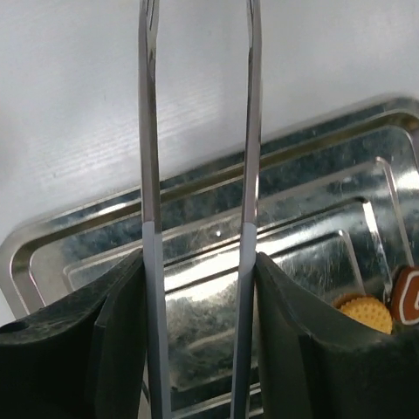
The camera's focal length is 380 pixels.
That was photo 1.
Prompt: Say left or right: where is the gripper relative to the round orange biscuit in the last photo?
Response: left

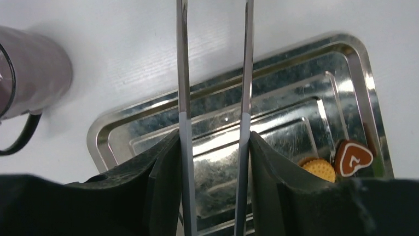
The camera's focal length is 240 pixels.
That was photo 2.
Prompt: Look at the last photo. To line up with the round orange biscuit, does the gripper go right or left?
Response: right

